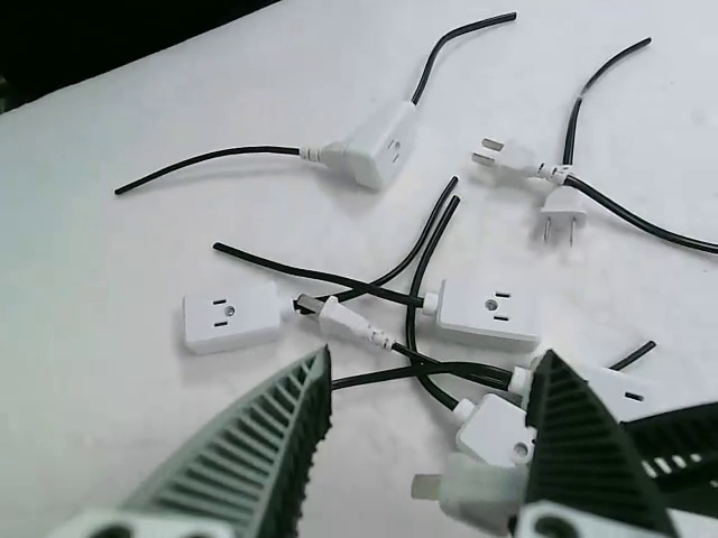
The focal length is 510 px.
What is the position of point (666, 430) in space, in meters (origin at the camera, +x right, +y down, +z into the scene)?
(0.066, 0.035, 0.110)

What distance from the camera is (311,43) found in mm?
372

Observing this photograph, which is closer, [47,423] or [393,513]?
[393,513]

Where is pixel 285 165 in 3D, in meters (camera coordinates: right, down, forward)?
(-0.047, -0.066, 0.322)

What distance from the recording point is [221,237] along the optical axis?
11.95 inches

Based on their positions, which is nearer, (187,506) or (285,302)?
(187,506)

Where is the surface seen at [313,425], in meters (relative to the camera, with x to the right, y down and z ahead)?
(-0.010, 0.033, 0.107)

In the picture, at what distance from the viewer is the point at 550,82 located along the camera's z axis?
320 millimetres

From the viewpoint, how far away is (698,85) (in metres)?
0.303

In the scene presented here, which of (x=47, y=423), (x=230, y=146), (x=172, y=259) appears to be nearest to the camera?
(x=47, y=423)

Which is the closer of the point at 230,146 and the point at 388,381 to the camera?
the point at 388,381

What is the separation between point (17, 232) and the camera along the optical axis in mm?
330

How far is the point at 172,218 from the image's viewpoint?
31.6 cm

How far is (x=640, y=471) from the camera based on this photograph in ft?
0.278

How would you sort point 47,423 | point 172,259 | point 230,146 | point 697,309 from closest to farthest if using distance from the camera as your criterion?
point 697,309 → point 47,423 → point 172,259 → point 230,146

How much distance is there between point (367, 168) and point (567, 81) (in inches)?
5.66

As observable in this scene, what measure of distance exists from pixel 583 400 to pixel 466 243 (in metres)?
0.179

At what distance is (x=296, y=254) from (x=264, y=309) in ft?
0.152

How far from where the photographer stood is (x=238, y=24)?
1.299 ft

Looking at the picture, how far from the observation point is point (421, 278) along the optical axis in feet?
0.874

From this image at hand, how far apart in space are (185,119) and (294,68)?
84 millimetres

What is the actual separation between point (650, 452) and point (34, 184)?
38.6cm

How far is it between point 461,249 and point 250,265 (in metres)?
0.119
